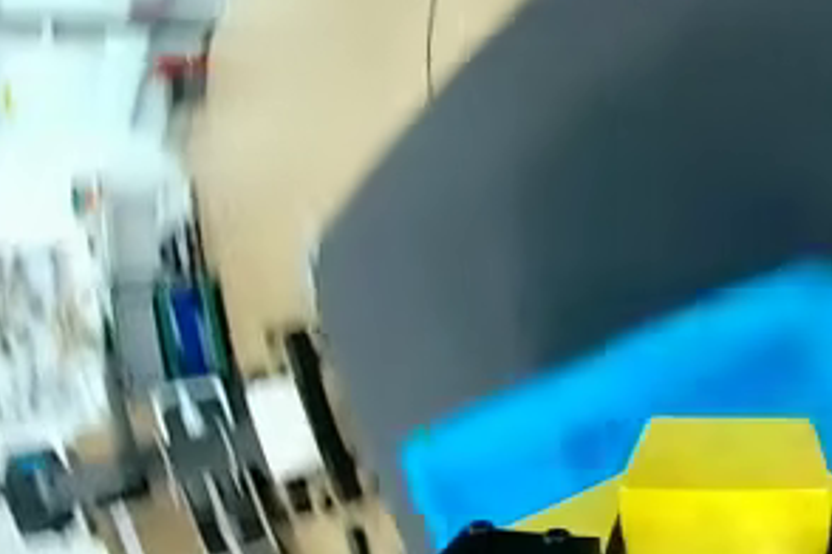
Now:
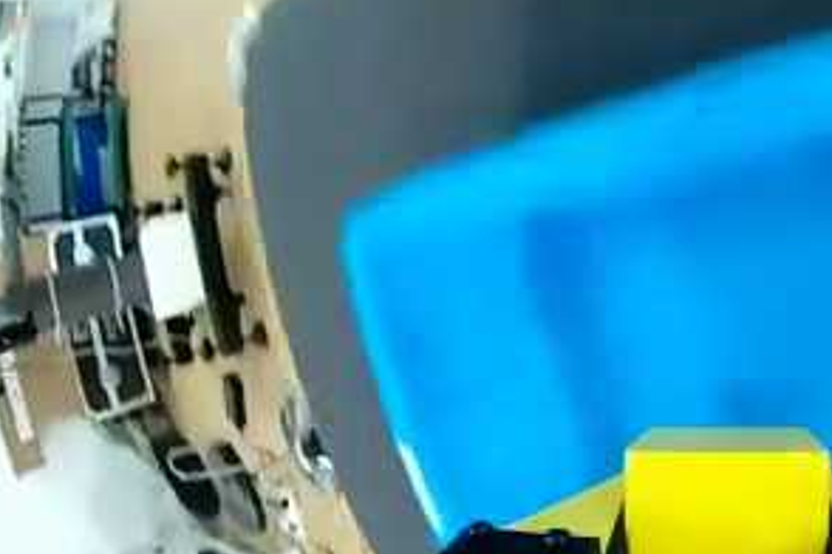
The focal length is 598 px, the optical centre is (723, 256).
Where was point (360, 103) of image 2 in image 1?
[414, 326]
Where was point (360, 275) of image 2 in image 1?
[421, 490]
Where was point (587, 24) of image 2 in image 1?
[569, 257]
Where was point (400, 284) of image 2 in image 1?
[454, 492]
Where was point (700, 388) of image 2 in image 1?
hidden
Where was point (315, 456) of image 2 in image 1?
out of view
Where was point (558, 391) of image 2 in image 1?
out of view
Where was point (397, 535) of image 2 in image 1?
out of view
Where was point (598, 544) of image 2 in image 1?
on the gripper
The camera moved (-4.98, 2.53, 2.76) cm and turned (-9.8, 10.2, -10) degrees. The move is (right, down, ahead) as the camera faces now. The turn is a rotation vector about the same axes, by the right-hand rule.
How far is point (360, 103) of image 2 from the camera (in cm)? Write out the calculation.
Match in image 1: (414, 326)
Lens distortion: too large to triangulate
Depth by eye ≈ 21.7 cm
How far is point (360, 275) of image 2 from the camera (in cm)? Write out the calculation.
Match in image 1: (421, 490)
Lens distortion: too large to triangulate
Depth by eye ≈ 13.8 cm
